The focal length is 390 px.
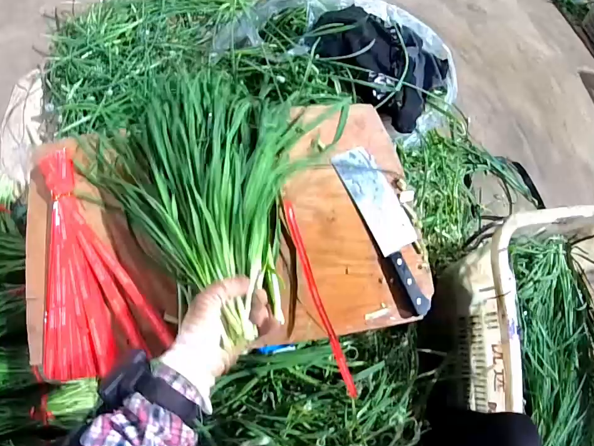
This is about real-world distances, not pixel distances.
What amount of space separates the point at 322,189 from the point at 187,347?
1.017 ft

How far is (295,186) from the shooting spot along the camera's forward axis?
56.8 cm

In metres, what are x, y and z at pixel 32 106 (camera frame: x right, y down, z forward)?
(-0.693, -0.343, 0.834)

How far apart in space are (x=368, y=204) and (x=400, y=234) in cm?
6.6

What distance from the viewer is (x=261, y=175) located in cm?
48.5

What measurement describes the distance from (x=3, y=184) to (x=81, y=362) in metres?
0.591

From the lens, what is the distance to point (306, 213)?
558mm

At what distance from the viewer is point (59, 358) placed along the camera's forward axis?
0.413 meters

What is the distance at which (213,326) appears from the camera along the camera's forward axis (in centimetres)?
38.3

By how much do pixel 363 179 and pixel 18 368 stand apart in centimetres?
67.9

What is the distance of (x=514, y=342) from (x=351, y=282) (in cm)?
27.1

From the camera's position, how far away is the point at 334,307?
1.755 ft

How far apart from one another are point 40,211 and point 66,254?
0.098 meters

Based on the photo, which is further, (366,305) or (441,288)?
(441,288)

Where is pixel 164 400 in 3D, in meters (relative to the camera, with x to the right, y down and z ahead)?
(-0.119, 0.168, 0.320)

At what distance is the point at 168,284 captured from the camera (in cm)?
49.9

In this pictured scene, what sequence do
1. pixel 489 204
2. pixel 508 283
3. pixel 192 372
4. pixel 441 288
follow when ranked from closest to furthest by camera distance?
1. pixel 192 372
2. pixel 508 283
3. pixel 441 288
4. pixel 489 204

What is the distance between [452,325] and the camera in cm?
68.8

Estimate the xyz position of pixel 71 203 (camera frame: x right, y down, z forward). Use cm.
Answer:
(-32.0, -3.4, 48.5)

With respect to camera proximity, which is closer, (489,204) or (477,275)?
(477,275)

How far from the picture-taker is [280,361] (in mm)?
609

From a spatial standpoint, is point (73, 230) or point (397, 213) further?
point (397, 213)

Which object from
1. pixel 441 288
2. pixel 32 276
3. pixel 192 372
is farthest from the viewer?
pixel 441 288
